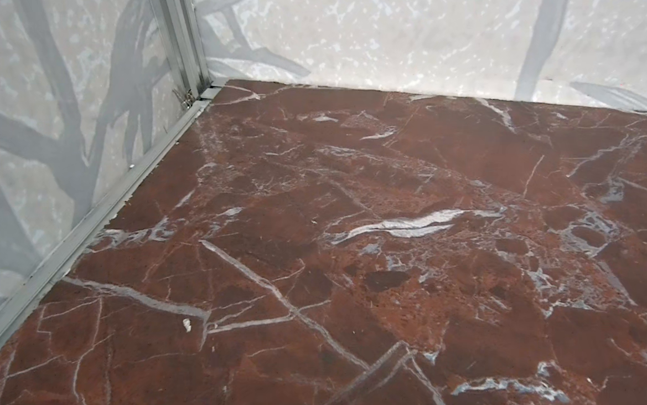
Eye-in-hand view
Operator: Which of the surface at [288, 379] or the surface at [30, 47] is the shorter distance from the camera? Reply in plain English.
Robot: The surface at [288, 379] is closer to the camera.
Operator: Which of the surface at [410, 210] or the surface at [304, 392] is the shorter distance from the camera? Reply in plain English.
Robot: The surface at [304, 392] is closer to the camera.
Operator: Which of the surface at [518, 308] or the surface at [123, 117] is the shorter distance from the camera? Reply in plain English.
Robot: The surface at [518, 308] is closer to the camera.
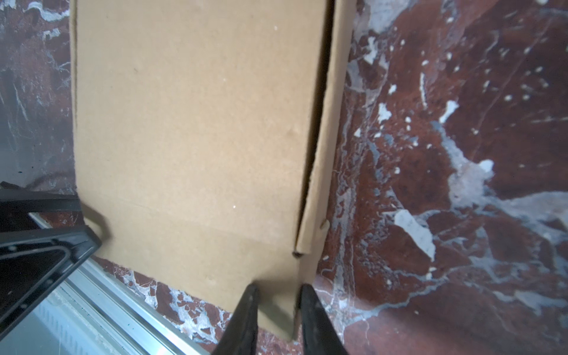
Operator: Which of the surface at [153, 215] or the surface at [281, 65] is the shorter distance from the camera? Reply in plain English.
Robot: The surface at [281, 65] is closer to the camera.
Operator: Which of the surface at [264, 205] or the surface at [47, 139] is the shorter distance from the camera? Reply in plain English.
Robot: The surface at [264, 205] is closer to the camera.
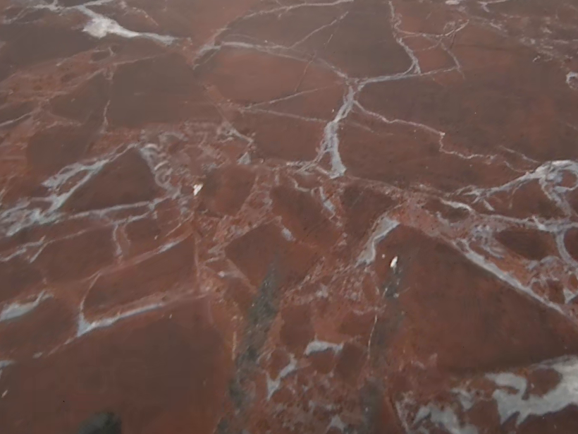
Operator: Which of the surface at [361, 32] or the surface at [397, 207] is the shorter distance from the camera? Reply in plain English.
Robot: The surface at [397, 207] is closer to the camera.
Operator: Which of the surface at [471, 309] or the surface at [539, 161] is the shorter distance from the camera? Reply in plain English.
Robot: The surface at [471, 309] is closer to the camera.
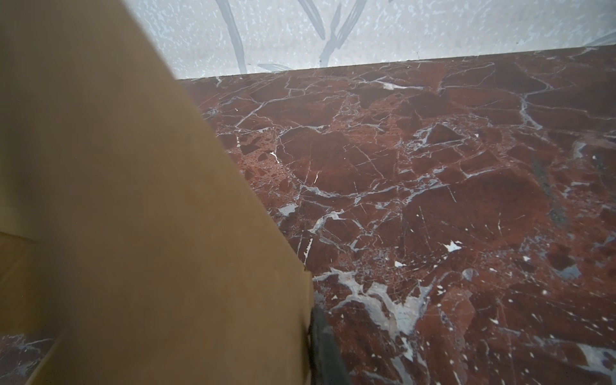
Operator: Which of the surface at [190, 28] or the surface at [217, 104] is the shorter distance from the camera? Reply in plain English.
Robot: The surface at [217, 104] is closer to the camera.
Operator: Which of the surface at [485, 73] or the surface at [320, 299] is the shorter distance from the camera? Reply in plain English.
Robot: The surface at [320, 299] is closer to the camera.
